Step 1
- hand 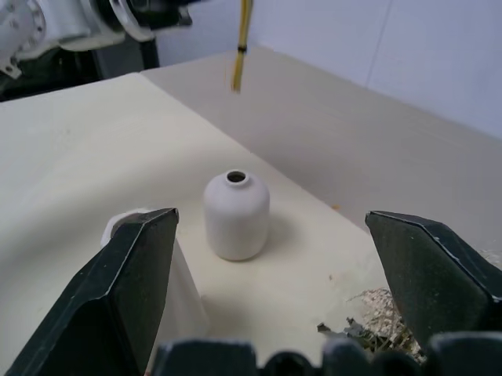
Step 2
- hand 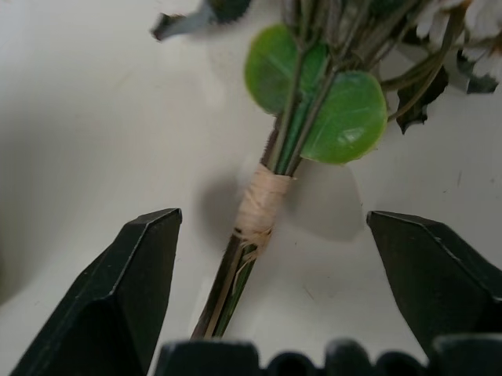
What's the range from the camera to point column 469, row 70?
108 mm
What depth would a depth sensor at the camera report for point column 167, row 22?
110 mm
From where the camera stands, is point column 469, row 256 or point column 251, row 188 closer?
Point column 469, row 256
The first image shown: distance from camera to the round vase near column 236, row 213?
308 mm
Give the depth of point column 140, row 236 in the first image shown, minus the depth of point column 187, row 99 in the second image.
-56 mm
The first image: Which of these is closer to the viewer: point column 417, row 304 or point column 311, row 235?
Point column 417, row 304
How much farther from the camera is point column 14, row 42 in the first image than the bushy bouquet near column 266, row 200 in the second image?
146 mm
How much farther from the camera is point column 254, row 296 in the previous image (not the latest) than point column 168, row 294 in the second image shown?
234 mm
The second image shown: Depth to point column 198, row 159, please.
126 mm
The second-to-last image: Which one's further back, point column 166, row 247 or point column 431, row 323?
Point column 166, row 247
